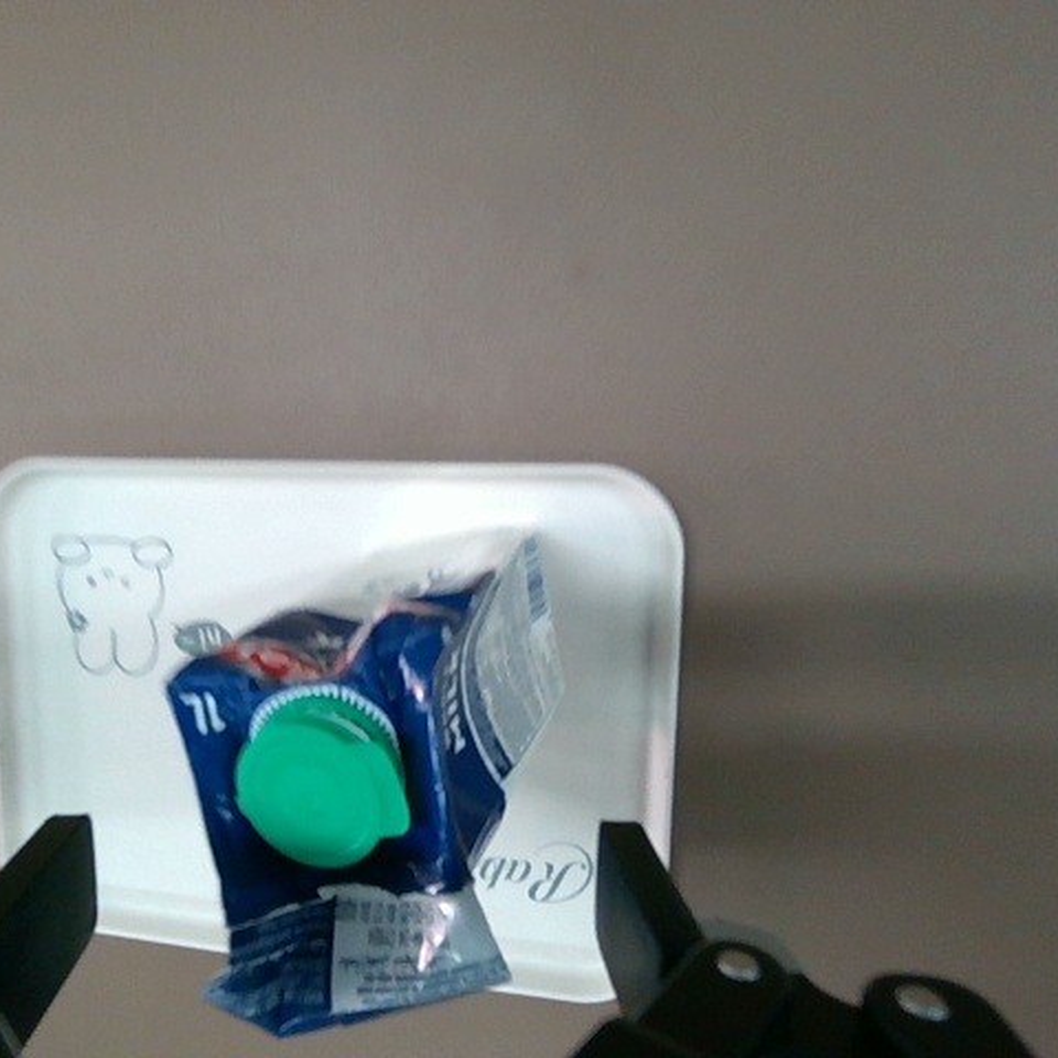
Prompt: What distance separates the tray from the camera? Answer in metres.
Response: 0.38 meters

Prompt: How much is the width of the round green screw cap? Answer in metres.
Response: 0.04 meters

